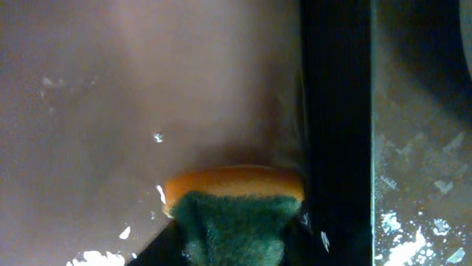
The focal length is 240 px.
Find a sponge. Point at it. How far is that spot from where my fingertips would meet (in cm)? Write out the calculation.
Where the fingertips would meet: pixel (234, 218), depth ≈ 9.5 cm
Sponge: pixel (233, 204), depth ≈ 8.0 cm
Forward = object depth - fingertip depth = 8.0 - 9.5 = -1.5 cm
Right of the fingertips ≈ 0.0 cm
Down from the fingertips ≈ -1.0 cm
Straight-line distance = sqrt(forward^2 + right^2 + down^2) = sqrt((-1.5)^2 + 0.0^2 + (-1.0)^2) = 1.8 cm
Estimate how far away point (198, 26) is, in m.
0.094
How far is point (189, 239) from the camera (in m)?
0.081
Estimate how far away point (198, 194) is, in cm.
8.2
